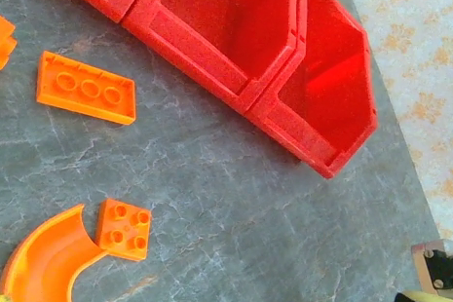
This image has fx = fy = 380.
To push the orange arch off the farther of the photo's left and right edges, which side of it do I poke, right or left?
Left.
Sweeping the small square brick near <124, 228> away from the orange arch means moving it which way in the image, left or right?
Right.
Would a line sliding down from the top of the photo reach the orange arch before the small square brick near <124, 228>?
No.
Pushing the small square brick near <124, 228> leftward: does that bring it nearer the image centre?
No.
